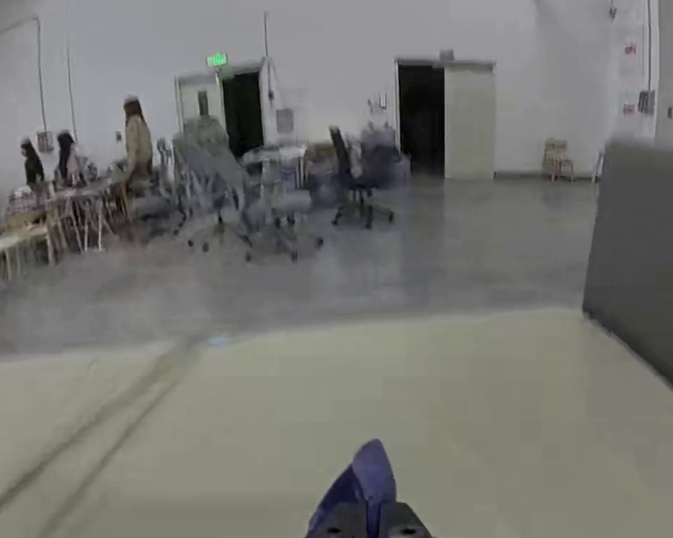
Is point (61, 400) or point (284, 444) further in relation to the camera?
point (61, 400)

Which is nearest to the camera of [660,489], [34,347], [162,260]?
[660,489]

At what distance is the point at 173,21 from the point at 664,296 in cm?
717.4

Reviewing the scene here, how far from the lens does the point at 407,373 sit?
0.824 m

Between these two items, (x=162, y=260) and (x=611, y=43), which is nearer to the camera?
(x=162, y=260)

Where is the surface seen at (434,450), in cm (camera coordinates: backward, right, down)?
(-60.5, 15.8, 29.7)

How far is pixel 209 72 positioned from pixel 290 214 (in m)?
4.120

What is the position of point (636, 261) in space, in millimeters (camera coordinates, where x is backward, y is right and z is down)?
(-775, 695, -42)

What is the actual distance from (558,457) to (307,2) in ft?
22.223

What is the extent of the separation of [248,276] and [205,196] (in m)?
1.076

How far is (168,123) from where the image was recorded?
6131 mm

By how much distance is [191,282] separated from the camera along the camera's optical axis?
9.726 ft

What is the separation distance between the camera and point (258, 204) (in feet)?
10.655

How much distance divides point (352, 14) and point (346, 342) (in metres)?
6.253

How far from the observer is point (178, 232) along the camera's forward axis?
447.2 centimetres

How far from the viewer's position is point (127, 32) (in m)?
5.527

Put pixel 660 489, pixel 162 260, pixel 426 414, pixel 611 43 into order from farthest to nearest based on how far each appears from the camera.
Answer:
1. pixel 611 43
2. pixel 162 260
3. pixel 426 414
4. pixel 660 489

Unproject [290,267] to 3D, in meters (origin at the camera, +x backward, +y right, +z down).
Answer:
(-3.045, -0.349, -0.017)

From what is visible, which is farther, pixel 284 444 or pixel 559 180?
pixel 559 180

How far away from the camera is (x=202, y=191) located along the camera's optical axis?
3.554 m

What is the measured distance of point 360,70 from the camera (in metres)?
5.943

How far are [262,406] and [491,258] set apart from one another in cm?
253.7

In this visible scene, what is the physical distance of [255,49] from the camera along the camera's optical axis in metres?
5.784
